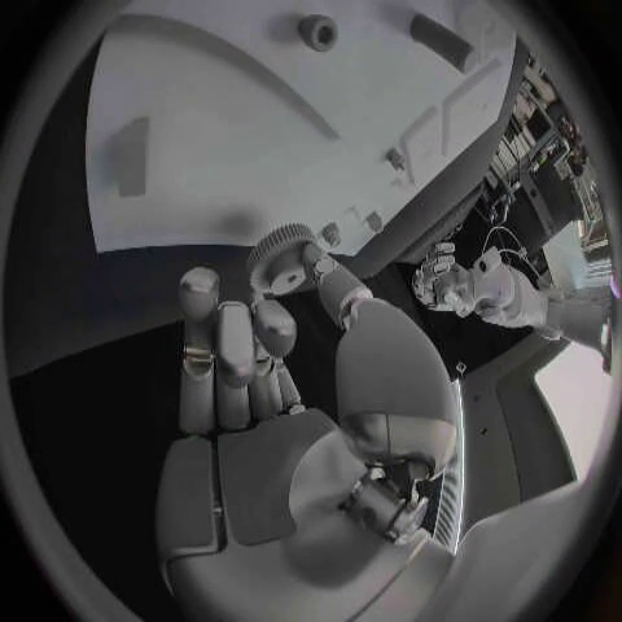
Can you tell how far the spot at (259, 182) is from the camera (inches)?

Looks like 4.4 inches.

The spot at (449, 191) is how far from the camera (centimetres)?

It's 33.7 centimetres away.

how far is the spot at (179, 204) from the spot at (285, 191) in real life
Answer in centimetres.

I get 8.2 centimetres.

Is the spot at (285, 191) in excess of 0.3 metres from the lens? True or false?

False

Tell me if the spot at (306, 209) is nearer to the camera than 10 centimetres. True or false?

False

